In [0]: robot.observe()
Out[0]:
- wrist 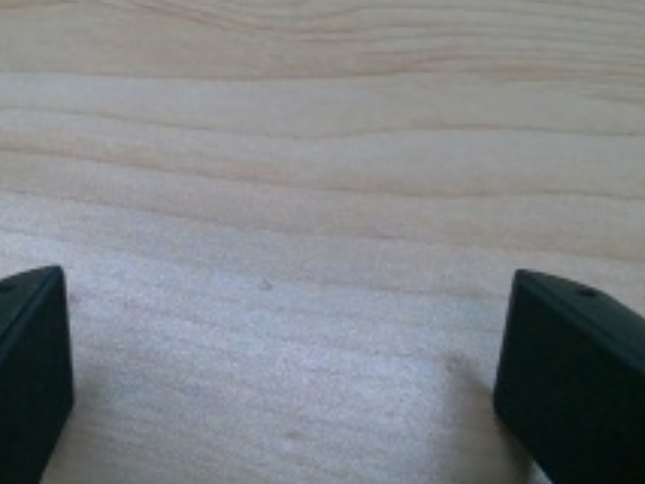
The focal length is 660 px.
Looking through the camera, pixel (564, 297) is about 8.6 cm away.
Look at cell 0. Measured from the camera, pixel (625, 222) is 13.3 cm away.
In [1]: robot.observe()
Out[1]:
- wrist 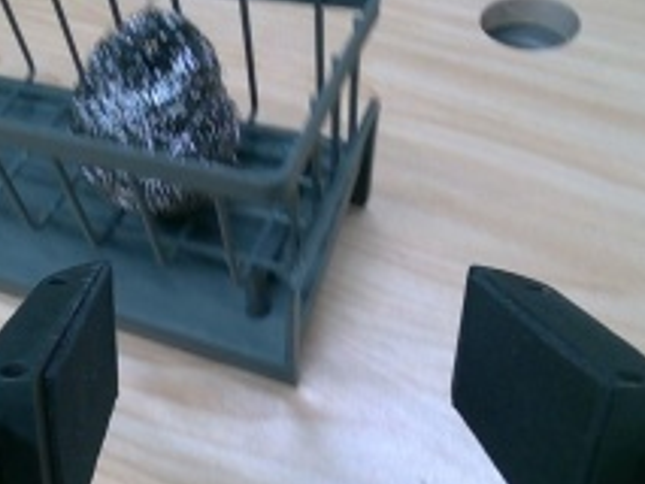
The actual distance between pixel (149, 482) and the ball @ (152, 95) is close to 12.9 cm.
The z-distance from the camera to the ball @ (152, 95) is 19.8 cm.
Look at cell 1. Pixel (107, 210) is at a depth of 26.0 cm.
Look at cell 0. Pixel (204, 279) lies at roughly 11.4 cm from the camera.
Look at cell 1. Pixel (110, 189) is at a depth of 22.1 cm.
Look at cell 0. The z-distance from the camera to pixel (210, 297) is 11.2 cm.
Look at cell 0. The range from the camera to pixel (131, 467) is 9.5 cm.
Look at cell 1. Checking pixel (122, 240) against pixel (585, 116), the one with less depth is pixel (122, 240).
